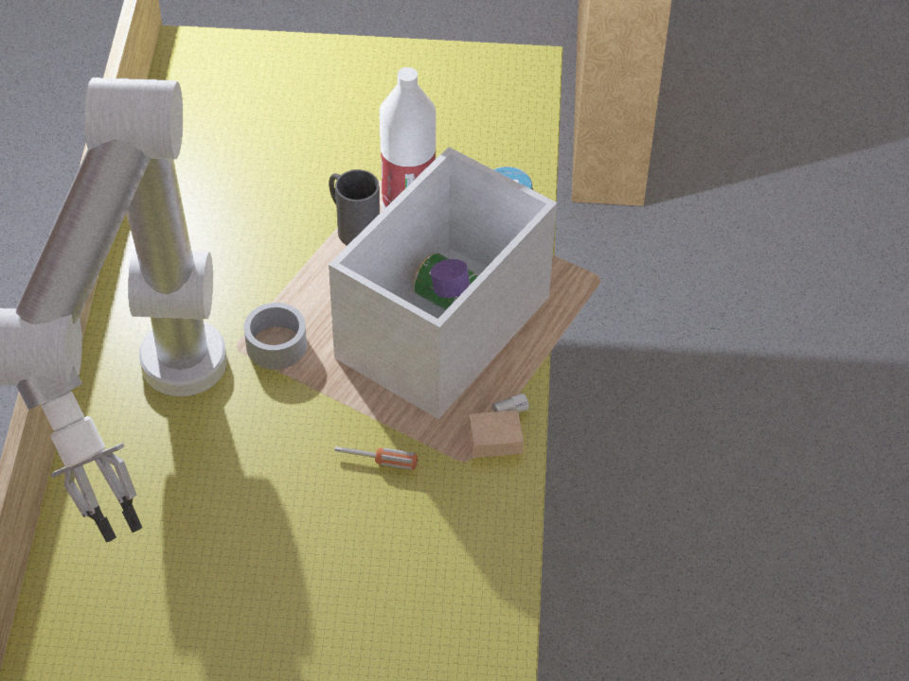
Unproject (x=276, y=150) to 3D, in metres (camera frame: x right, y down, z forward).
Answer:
(-0.304, -0.323, 3.119)

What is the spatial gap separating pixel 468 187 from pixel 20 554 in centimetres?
87.4

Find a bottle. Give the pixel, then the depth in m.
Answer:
(405, 135), 2.831 m

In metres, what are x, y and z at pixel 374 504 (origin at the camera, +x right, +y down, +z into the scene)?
(-0.117, 0.239, 2.668)

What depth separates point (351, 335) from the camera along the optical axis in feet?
9.055

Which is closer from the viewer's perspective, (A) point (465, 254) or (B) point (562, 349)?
(A) point (465, 254)

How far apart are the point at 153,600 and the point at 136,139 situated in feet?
2.184

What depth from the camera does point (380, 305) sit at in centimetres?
265.5

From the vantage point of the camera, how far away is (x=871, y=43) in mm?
4607

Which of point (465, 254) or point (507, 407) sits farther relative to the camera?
point (465, 254)

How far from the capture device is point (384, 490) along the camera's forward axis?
268.4 centimetres

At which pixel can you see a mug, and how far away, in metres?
(354, 201), 2.896 metres

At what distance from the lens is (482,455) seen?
8.921 ft

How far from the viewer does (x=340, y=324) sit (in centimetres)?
276.0

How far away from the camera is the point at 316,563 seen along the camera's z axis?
260.4 cm

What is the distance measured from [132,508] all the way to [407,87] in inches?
32.09

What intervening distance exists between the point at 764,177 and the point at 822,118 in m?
0.256

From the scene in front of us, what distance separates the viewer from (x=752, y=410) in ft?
12.723
